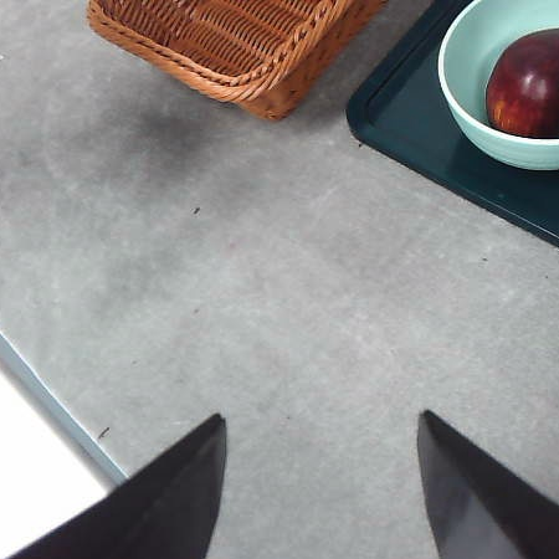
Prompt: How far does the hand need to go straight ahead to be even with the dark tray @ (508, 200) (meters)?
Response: 0.223 meters

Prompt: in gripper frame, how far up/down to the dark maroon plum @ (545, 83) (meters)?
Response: up 0.069 meters

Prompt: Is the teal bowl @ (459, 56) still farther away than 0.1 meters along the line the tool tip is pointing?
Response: yes

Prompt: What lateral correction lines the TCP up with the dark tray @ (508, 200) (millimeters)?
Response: right 111 millimeters

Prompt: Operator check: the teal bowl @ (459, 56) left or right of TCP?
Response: right

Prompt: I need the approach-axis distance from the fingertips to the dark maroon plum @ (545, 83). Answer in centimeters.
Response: 21.2 centimeters

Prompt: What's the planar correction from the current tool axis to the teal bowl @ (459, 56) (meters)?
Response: right 0.081 meters; up 0.084 meters

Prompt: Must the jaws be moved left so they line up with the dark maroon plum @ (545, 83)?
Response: no

